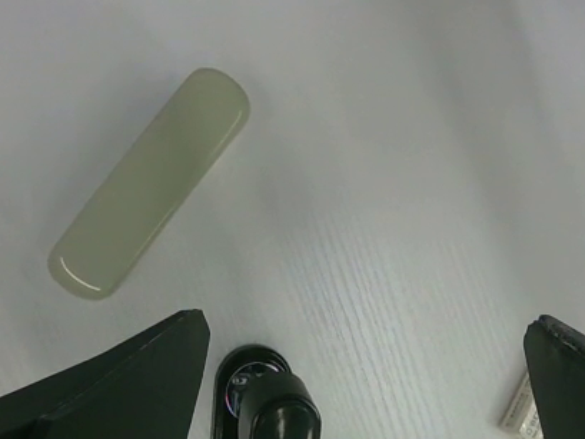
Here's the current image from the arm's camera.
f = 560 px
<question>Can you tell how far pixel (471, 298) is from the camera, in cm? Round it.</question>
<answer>30 cm</answer>
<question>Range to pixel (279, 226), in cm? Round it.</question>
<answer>28 cm</answer>
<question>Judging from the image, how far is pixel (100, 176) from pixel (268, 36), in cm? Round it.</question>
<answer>11 cm</answer>
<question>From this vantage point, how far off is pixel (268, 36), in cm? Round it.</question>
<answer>29 cm</answer>
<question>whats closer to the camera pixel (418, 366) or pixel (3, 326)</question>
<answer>pixel (3, 326)</answer>
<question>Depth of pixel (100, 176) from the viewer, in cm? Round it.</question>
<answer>26 cm</answer>
